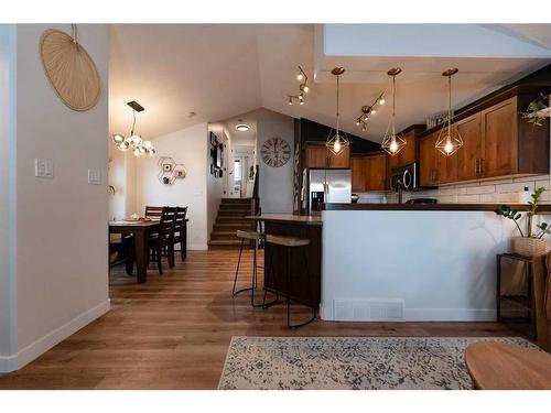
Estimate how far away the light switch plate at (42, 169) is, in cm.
188.1
